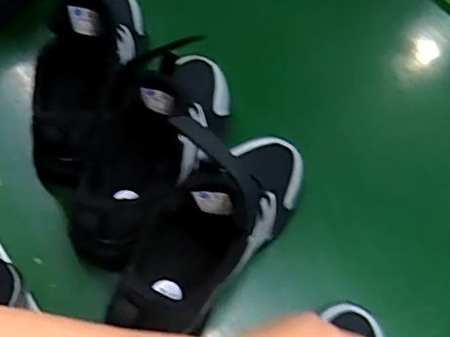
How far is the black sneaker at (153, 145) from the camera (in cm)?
47.4
